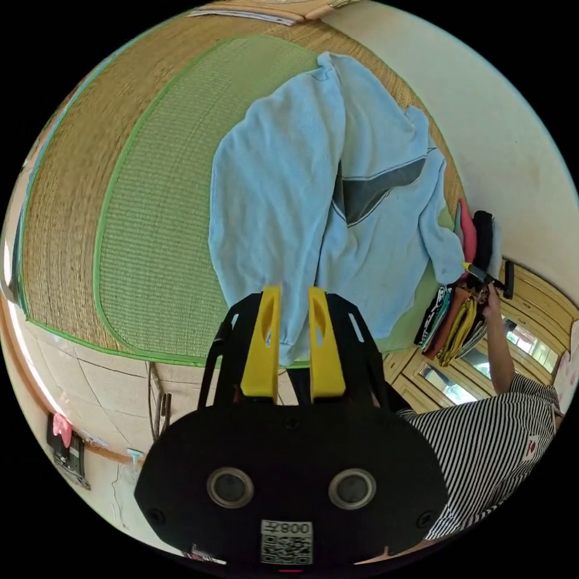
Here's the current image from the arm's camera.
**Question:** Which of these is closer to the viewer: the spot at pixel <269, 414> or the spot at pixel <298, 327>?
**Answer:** spot at pixel <269, 414>

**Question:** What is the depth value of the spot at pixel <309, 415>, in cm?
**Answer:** 4.9

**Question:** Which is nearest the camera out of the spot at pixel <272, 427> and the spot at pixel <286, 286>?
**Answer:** spot at pixel <272, 427>

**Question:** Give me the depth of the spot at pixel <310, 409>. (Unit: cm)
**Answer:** 5.1

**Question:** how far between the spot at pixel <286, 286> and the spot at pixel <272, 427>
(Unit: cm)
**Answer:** 24.2

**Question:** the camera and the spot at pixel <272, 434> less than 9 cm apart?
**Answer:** Yes.

